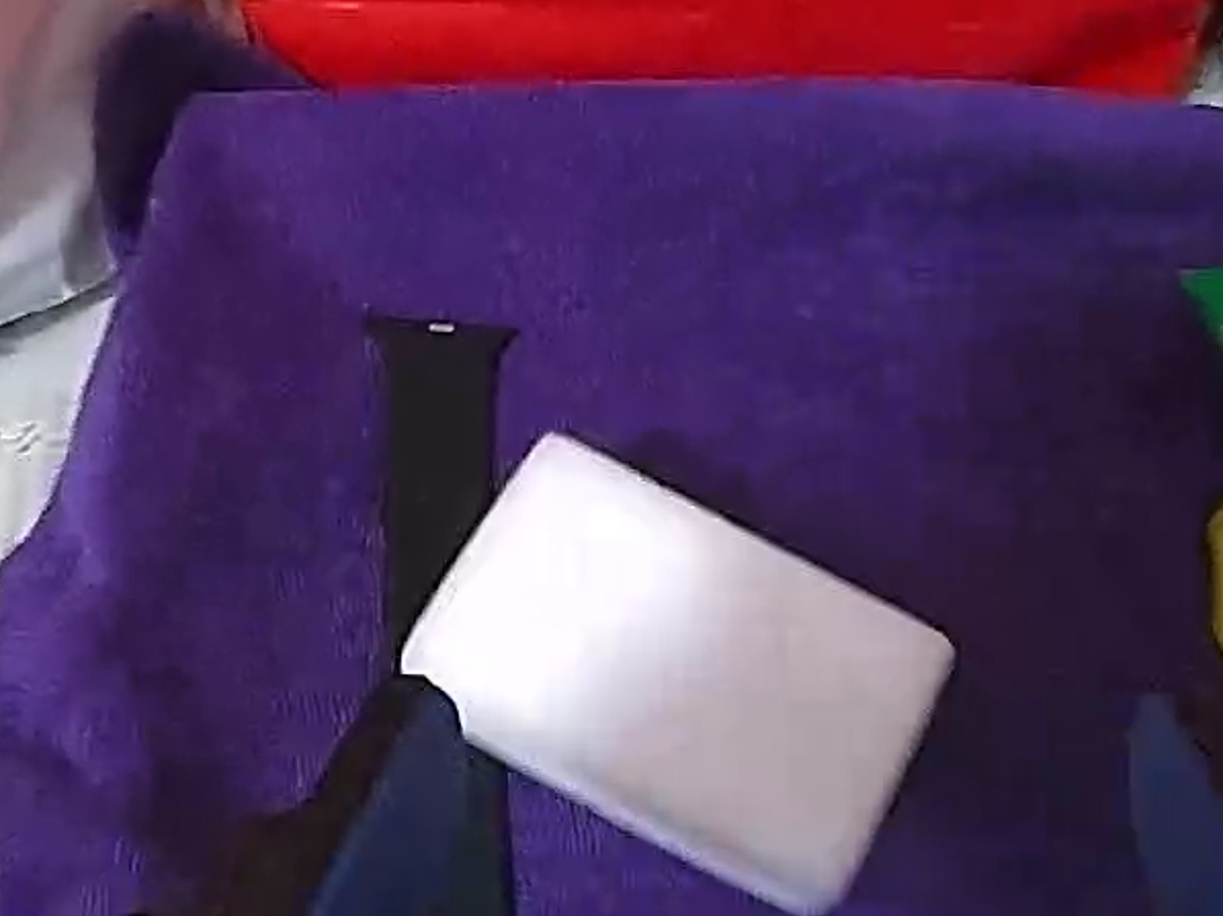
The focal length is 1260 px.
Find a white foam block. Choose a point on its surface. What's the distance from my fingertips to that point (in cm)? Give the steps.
Where the fingertips would meet: at (795, 704), depth: about 13.1 cm
White foam block: at (617, 640), depth: about 19.7 cm
Ahead = object depth - fingertip depth = 19.7 - 13.1 = 6.6 cm
Right of the fingertips: about -2.9 cm
Down from the fingertips: about 0.7 cm
Total distance = sqrt(ahead^2 + right^2 + down^2) = sqrt(6.6^2 + (-2.9)^2 + 0.7^2) = 7.2 cm
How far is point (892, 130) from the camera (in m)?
0.274
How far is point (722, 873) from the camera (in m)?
0.189
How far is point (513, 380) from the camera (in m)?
0.256
